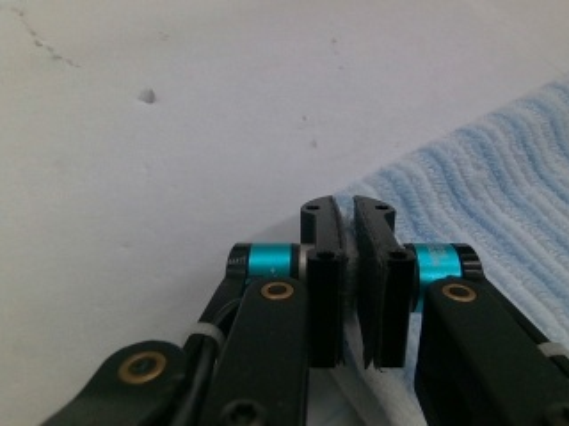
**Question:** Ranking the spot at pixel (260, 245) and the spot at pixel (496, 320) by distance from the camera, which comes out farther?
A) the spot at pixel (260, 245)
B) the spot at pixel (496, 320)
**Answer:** A

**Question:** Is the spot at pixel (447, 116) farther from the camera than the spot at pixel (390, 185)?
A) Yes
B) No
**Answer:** A

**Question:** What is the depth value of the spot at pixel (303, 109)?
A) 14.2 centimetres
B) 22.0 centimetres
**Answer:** A

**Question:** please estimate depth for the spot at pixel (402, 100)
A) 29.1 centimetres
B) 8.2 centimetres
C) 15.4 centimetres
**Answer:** C

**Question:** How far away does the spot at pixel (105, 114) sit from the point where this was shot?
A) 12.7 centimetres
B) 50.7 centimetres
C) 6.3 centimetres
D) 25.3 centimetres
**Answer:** A

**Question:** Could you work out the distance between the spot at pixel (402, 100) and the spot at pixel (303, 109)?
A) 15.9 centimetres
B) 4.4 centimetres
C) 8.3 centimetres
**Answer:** B

